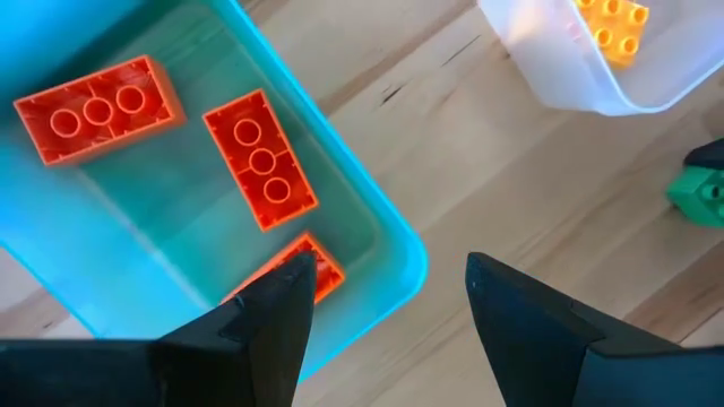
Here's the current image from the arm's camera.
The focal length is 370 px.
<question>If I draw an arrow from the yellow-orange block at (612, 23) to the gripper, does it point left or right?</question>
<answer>Left</answer>
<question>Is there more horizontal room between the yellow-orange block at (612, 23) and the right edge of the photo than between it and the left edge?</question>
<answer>No</answer>
